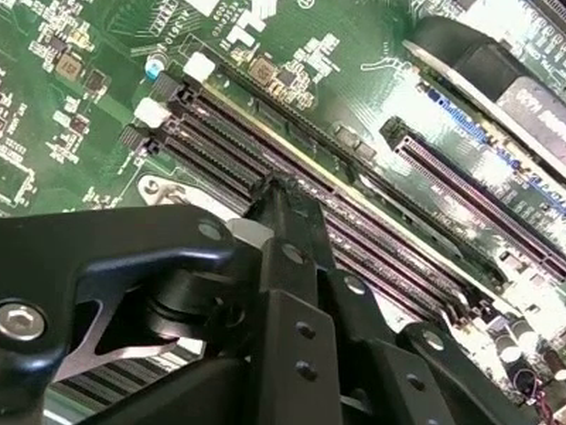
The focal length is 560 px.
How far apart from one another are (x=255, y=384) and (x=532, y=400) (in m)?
0.197

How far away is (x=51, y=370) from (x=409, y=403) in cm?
5.3

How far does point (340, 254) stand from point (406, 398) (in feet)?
0.434

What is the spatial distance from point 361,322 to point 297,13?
0.111m

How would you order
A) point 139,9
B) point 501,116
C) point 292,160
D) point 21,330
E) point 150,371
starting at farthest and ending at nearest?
point 150,371, point 292,160, point 139,9, point 501,116, point 21,330

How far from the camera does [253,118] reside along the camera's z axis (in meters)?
0.189

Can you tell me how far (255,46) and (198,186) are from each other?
5.4cm

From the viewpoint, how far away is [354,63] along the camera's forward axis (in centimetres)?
19.1

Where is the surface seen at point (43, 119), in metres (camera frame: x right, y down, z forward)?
(-0.085, -0.033, 0.195)

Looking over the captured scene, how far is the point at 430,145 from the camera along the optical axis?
0.670ft

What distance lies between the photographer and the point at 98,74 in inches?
7.42

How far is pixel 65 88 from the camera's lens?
0.191 meters

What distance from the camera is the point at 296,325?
0.095m

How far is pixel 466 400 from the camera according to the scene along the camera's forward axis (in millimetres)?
105

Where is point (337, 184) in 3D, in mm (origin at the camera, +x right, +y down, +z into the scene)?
(19, -10, 203)

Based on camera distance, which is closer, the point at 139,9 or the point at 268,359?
the point at 268,359

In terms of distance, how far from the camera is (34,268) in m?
0.082

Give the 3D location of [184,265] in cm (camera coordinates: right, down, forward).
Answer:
(-2.0, 1.1, 11.1)

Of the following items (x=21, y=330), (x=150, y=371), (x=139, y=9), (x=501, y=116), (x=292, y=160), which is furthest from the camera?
(x=150, y=371)

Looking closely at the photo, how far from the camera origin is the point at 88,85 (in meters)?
0.190

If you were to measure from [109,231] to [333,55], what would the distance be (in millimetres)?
115

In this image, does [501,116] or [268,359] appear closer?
[268,359]

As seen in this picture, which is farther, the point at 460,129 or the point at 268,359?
the point at 460,129
